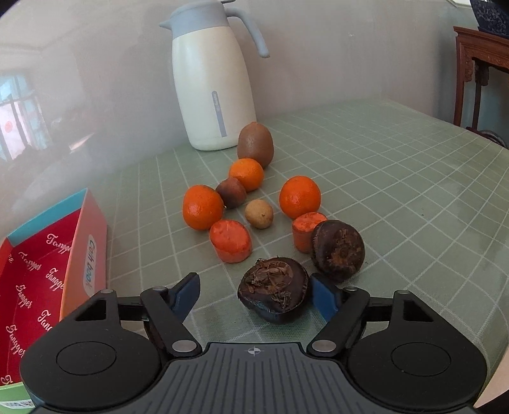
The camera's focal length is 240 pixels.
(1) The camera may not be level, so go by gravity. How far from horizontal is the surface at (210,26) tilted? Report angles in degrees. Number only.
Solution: 77
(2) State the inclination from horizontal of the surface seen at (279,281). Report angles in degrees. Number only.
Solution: 19
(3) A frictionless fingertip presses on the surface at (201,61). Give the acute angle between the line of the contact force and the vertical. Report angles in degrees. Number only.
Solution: 80
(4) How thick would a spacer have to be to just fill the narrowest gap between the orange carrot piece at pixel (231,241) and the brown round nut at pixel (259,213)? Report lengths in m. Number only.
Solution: 0.017
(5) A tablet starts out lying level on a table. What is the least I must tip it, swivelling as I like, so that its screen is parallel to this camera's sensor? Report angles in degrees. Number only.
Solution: 54
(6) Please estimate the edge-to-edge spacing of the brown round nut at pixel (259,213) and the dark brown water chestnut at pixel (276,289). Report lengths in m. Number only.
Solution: 0.059
